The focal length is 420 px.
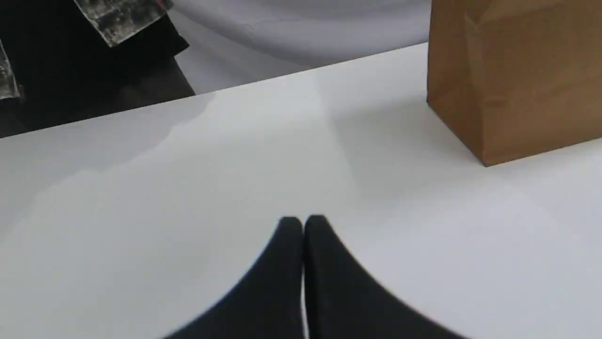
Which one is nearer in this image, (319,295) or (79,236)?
(319,295)

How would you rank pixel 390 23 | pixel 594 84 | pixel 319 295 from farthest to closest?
pixel 390 23 > pixel 594 84 > pixel 319 295

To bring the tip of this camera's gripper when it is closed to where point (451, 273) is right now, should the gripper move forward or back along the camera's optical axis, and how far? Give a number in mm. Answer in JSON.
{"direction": "forward", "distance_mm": 181}

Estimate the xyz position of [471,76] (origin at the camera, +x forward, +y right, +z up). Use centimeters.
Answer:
(37.3, 15.4, 6.0)

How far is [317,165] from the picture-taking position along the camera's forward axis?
0.446m

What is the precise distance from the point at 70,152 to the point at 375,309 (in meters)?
0.616

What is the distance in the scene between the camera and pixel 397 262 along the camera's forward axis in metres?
0.320

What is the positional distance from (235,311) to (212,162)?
43.2 cm

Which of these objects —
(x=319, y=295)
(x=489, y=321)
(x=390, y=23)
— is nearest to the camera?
(x=319, y=295)

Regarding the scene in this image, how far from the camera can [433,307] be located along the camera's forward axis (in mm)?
283

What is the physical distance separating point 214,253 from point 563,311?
10.15 inches

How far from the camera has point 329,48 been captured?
1.322m

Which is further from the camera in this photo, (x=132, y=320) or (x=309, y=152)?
(x=309, y=152)

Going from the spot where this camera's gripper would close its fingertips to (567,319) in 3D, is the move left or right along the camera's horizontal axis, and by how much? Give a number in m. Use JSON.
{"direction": "right", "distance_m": 0.163}

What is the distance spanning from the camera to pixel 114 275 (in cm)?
37.0

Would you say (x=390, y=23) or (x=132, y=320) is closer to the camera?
(x=132, y=320)

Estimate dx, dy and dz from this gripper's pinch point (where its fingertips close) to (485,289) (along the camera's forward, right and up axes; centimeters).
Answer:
(16.5, 12.5, -6.8)

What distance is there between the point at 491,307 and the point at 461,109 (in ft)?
0.644

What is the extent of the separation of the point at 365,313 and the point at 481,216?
1.006 feet

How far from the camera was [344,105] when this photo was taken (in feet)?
1.796

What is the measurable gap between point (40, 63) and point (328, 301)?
29.42 inches

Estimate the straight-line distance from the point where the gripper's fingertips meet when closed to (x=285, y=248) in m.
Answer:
0.027

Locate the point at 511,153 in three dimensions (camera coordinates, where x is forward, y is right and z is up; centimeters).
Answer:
(38.5, 19.5, -0.8)

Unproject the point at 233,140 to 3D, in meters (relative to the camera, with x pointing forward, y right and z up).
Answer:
(0.529, -0.078, 0.006)

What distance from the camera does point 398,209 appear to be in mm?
366

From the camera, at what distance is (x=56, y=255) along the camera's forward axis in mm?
411

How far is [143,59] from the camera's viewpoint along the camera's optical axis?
75.9cm
